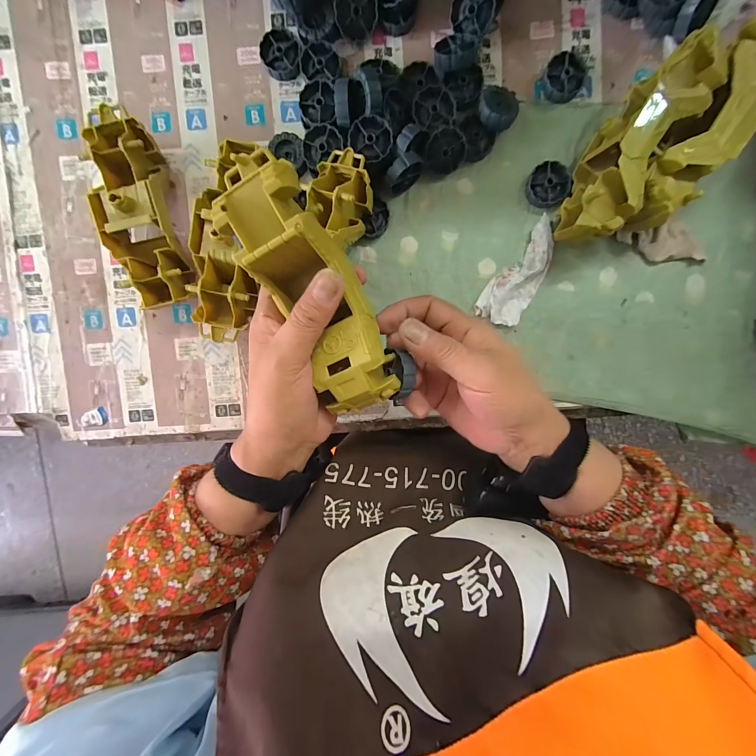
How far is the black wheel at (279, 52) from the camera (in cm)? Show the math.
Edges: (279, 28), (279, 81)
True size ≈ 5.1 cm
Apparent size = 81 - 28 = 53 px
Focal length ≈ 320 px
Distance from the camera = focal length · true size / apparent size = 320 · 5.1 / 53 = 30.8 cm
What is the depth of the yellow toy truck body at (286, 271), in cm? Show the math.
Edges: (238, 156), (389, 399)
True size ≈ 18.5 cm
Apparent size = √((389 - 238)² + (399 - 156)²) = 286 px
Distance from the camera = focal length · true size / apparent size = 320 · 18.5 / 286 = 20.7 cm
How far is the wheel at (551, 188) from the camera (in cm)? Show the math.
Edges: (548, 160), (548, 210)
True size ≈ 4.8 cm
Apparent size = 210 - 160 = 50 px
Distance from the camera = focal length · true size / apparent size = 320 · 4.8 / 50 = 30.7 cm
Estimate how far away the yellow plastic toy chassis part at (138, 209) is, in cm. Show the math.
Edges: (107, 104), (157, 308)
True size ≈ 19.9 cm
Apparent size = √((157 - 107)² + (308 - 104)²) = 210 px
Distance from the camera = focal length · true size / apparent size = 320 · 19.9 / 210 = 30.3 cm
